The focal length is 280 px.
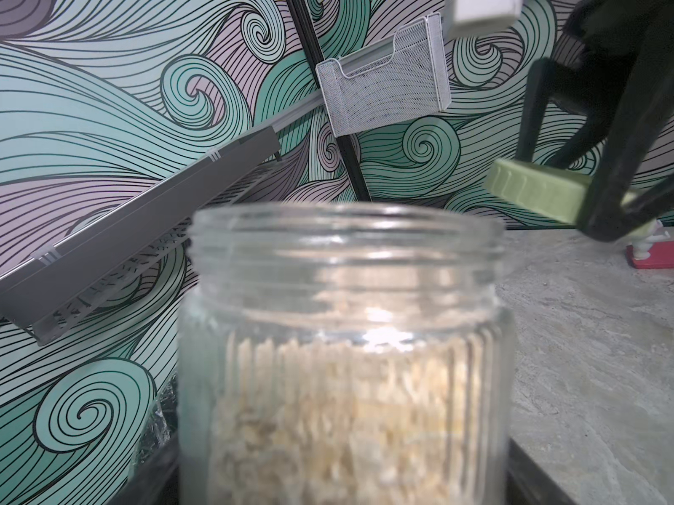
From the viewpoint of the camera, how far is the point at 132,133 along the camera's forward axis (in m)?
0.448

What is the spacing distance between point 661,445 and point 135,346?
69.8cm

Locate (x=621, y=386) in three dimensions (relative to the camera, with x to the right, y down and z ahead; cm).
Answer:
(34.9, 15.4, 34.7)

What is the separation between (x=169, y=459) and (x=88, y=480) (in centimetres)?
56.2

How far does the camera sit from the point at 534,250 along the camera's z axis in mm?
566

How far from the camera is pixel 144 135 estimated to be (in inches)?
18.20

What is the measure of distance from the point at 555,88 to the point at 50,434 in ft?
2.216

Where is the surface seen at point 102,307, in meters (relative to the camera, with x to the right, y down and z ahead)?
(-0.361, 0.080, 0.432)

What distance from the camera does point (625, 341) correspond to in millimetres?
383

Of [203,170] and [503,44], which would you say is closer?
[203,170]

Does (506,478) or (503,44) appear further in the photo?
(503,44)

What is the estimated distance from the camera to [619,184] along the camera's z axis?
12.3 centimetres

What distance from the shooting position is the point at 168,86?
485 millimetres

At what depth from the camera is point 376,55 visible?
576mm

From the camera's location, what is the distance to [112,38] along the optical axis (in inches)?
16.77

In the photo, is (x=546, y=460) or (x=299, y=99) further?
(x=299, y=99)

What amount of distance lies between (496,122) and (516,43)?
0.128 metres

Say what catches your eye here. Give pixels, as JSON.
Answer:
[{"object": "oatmeal", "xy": [341, 415]}]
